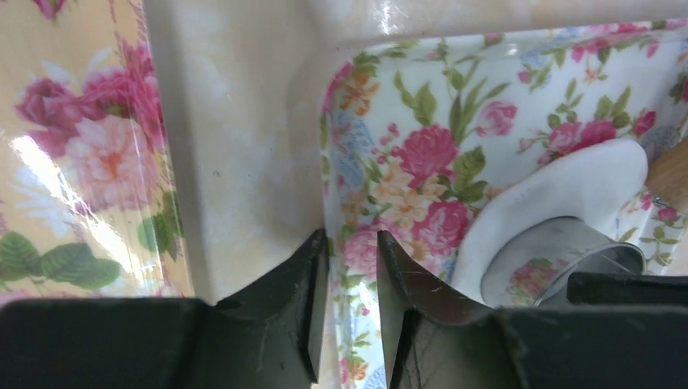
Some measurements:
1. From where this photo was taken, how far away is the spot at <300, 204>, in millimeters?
142
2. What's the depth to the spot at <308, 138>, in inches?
5
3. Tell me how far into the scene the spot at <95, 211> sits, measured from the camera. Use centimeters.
12
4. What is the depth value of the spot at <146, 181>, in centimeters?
12
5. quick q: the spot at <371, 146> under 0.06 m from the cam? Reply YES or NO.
NO.
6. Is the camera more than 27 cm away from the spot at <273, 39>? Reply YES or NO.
NO.
